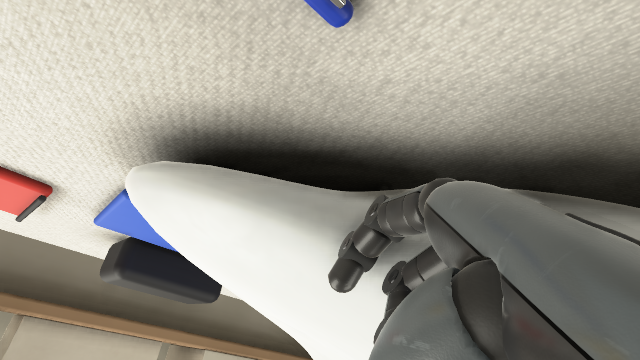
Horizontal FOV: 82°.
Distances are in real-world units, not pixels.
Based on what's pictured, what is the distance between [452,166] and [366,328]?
12.9 cm

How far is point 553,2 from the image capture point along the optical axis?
151mm

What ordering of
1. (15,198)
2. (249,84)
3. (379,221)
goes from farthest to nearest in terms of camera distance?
(15,198) → (249,84) → (379,221)

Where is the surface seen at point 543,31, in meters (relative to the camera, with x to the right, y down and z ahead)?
(0.098, -0.065, 0.163)

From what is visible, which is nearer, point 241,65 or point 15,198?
point 241,65

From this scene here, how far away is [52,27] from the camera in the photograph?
21.0cm

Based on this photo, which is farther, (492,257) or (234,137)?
(234,137)

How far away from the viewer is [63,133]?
0.321 metres

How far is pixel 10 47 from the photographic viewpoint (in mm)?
231

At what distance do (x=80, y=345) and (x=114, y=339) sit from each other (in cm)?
8.6

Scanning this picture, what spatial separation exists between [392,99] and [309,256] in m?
0.105

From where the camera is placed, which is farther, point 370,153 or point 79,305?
point 79,305

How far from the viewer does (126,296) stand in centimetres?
119.2

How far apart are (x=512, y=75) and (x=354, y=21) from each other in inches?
3.34

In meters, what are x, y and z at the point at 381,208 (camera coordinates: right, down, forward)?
(0.028, 0.013, 0.168)

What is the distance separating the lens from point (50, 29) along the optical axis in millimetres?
212

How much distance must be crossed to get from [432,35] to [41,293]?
1.274m

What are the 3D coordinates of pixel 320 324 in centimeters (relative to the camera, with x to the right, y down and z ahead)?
(0.0, 11.1, 28.6)

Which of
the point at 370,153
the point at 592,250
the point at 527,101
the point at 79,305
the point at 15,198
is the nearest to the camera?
the point at 592,250

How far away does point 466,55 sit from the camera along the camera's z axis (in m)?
0.181

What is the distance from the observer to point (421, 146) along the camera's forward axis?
0.254 meters

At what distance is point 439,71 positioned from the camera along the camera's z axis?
193 millimetres

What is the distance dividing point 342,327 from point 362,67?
18.0 centimetres
